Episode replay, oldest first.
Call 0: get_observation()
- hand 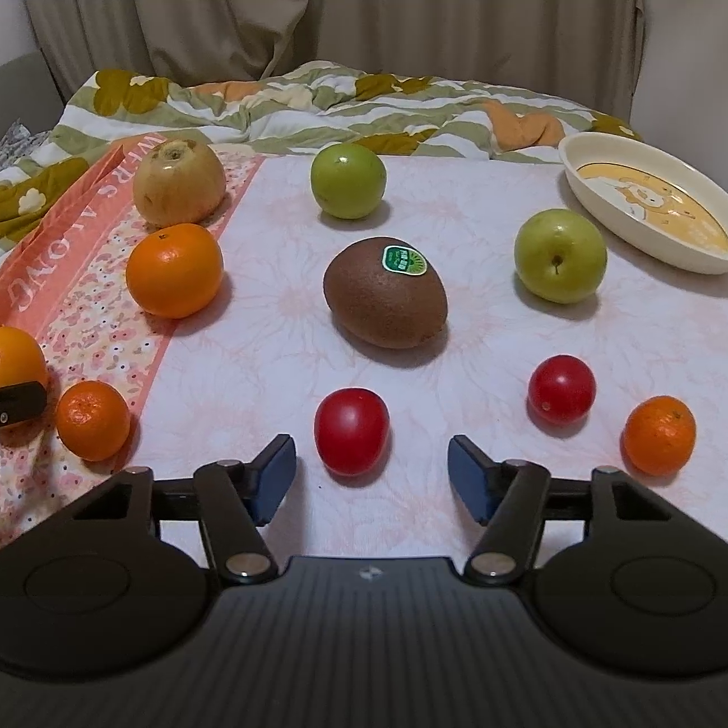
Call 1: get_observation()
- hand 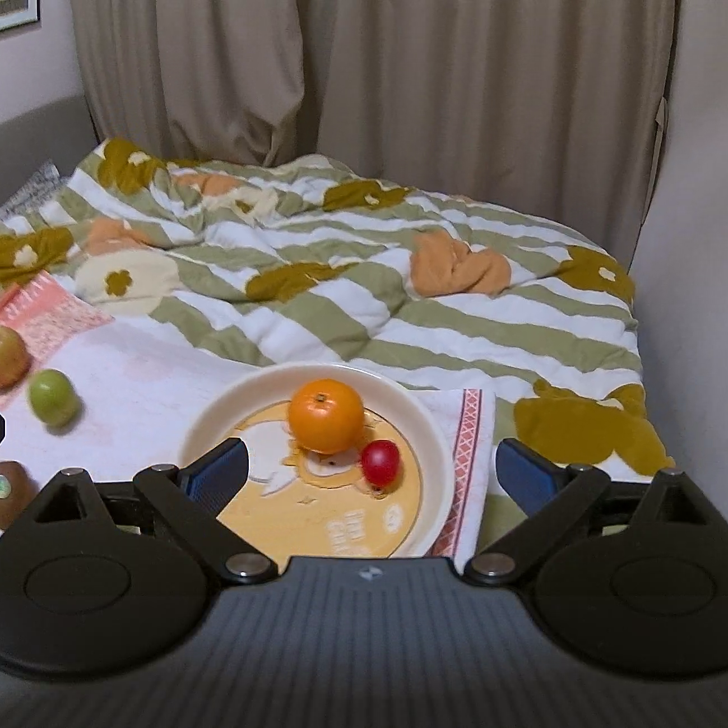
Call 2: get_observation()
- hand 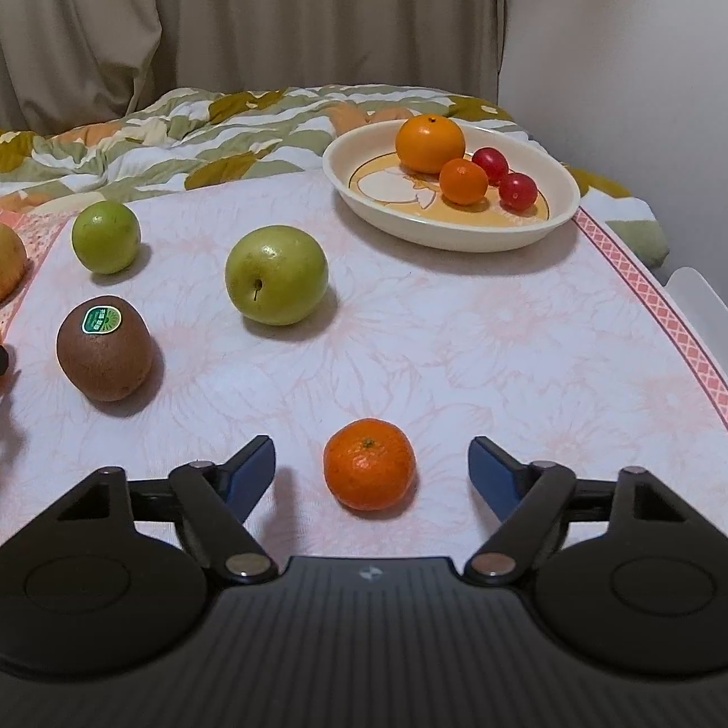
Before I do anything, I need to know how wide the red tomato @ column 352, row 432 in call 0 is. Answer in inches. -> 1.2 inches.
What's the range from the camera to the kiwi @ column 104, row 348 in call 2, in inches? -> 6.7 inches.
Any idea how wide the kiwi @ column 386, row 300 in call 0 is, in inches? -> 2.1 inches.
